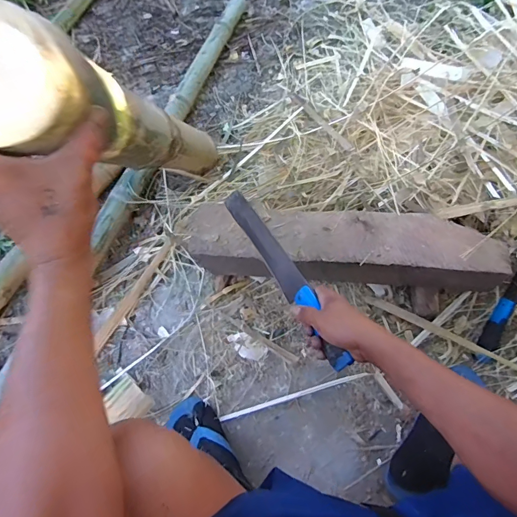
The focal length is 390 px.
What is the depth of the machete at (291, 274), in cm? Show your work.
Edges: (232, 192), (348, 366)
Actual size ≈ 32.3 cm
Apparent size = sqrt((348 - 232)^2 + (366 - 192)^2) = 209 px
Distance from the camera = focal length * actual size / apparent size = 390 * 32.3 / 209 = 60.3 cm
